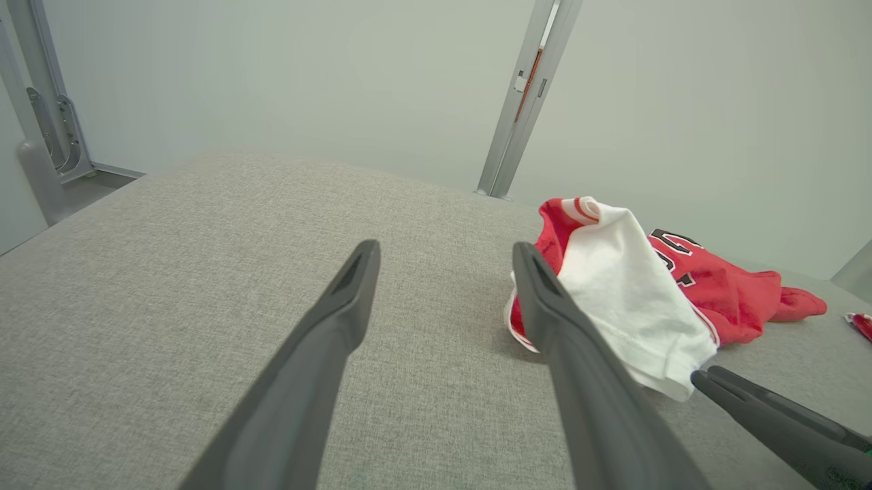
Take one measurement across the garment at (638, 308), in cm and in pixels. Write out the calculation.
True size ≈ 14.1 cm
Opposite edges: (562, 200), (689, 379)
Size in the image = √((689 − 562)² + (379 − 200)²) = 219 px
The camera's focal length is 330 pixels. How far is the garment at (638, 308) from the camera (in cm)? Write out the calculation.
Depth = focal length × true size / size in the image = 330 × 14.1 / 219 = 21.2 cm
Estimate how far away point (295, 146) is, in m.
0.754
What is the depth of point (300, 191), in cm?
35.2
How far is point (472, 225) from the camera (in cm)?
36.2
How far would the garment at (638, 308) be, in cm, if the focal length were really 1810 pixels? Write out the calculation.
Depth = focal length × true size / size in the image = 1810 × 14.1 / 219 = 116.5 cm
